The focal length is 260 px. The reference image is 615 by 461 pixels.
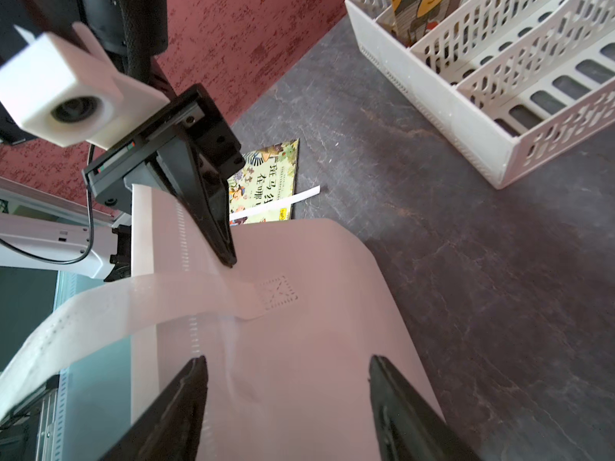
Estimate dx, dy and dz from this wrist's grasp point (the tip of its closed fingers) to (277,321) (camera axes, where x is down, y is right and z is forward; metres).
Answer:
(0.002, -0.010, 0.060)

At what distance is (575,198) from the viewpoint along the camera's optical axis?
28.3 cm

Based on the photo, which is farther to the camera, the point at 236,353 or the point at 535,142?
the point at 535,142

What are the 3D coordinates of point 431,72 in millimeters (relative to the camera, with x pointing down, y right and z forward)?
(-160, 133, 292)

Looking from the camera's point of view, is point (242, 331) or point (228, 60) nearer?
point (242, 331)

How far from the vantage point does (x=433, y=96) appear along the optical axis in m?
0.318

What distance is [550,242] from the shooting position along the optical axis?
0.282 m

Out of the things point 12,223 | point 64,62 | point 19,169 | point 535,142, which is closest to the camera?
point 64,62

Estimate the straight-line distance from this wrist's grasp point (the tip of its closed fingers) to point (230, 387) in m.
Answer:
0.037

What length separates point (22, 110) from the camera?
0.277ft

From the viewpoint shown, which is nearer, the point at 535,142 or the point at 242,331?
the point at 242,331

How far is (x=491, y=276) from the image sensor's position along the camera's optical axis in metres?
0.294

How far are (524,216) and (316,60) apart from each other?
42.8cm

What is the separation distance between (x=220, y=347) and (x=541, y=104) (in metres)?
0.410

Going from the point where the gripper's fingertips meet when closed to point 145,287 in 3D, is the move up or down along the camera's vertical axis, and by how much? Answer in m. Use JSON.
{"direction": "up", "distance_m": 0.025}

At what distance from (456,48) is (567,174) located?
0.189 metres

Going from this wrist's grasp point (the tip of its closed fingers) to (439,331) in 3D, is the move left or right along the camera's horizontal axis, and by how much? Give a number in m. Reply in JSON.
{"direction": "right", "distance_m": 0.151}

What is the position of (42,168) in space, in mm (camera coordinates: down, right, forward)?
(-131, -605, 533)

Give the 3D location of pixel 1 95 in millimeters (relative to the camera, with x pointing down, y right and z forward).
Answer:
(-45, -110, 82)

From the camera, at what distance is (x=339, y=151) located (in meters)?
0.425

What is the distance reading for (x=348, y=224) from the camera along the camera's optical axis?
1.254ft

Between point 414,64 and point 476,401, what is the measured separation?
340mm

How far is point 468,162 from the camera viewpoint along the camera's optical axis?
1.103 ft

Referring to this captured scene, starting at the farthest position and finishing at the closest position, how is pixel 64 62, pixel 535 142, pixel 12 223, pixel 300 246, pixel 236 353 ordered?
pixel 12 223
pixel 535 142
pixel 300 246
pixel 236 353
pixel 64 62

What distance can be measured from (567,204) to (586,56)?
163 mm

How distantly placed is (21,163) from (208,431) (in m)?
0.746

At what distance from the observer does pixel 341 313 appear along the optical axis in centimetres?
18.9
